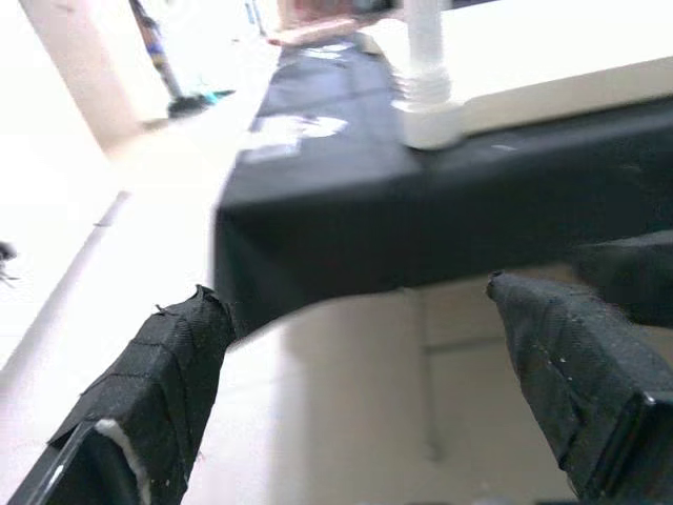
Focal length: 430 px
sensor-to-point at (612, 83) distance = 358 millimeters
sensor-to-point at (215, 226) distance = 365 millimeters
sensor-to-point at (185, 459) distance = 78 millimeters
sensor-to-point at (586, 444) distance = 70 millimeters
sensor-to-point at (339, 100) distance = 553 millimeters
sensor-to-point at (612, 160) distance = 330 millimeters
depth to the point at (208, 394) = 87 millimeters
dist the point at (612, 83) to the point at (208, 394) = 410 millimeters
